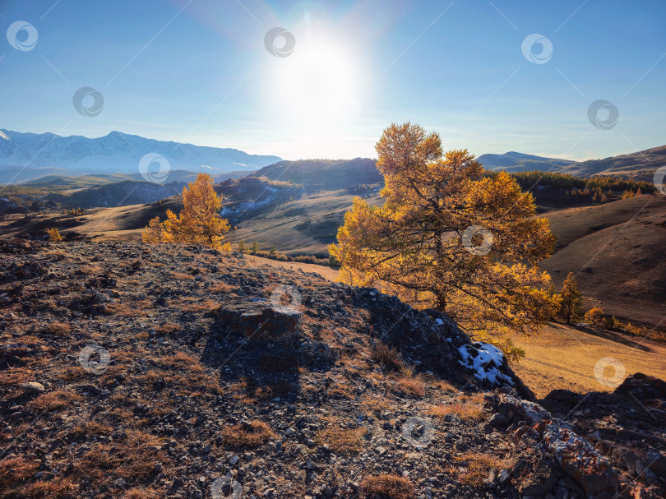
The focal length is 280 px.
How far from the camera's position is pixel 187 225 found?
3294 cm

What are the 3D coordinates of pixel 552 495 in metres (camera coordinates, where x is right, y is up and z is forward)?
(3.72, -4.17, 4.70)

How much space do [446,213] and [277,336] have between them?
11037 millimetres

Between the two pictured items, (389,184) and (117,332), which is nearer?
(117,332)

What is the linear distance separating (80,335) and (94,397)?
3137 millimetres

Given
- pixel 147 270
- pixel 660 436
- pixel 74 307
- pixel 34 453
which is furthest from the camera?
pixel 147 270

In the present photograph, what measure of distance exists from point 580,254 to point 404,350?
83811mm

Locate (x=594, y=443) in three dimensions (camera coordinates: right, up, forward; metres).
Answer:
(6.04, -4.48, 6.39)

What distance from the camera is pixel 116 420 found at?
6145mm

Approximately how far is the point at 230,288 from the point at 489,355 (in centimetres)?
1260

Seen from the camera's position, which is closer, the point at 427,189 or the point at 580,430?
the point at 580,430

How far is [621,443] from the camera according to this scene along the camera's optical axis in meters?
6.69

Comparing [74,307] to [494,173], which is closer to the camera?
[74,307]

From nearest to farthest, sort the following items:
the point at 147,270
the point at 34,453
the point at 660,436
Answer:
the point at 34,453, the point at 660,436, the point at 147,270

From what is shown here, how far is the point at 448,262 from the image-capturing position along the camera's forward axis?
15.6 metres

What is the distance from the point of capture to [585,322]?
4594 cm

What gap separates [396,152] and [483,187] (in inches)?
205

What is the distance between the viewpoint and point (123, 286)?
1239cm

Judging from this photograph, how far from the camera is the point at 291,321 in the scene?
10469 millimetres

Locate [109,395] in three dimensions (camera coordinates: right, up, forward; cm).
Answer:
(-551, -359, 684)

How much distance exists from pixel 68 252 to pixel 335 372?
1579 centimetres

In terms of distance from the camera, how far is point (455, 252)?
631 inches

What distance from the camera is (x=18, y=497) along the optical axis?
14.5 feet
